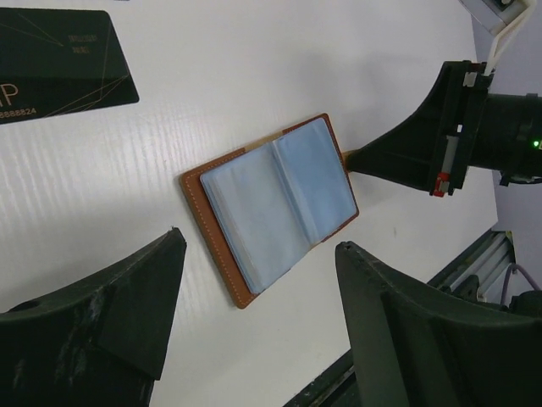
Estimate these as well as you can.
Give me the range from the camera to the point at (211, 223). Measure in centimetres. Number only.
22.4
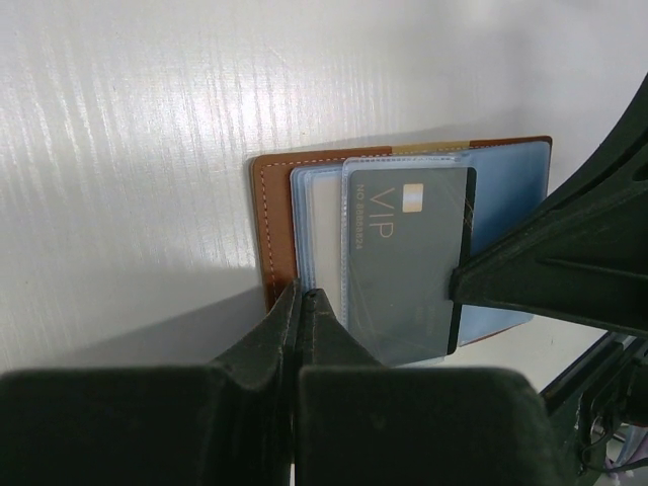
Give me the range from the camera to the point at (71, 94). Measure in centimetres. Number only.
10.5
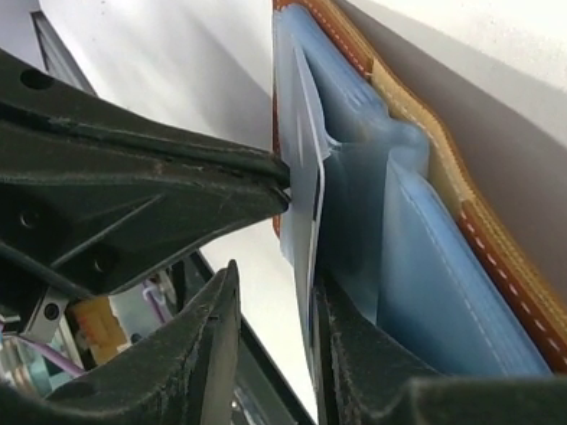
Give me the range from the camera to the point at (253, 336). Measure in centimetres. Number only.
32.6
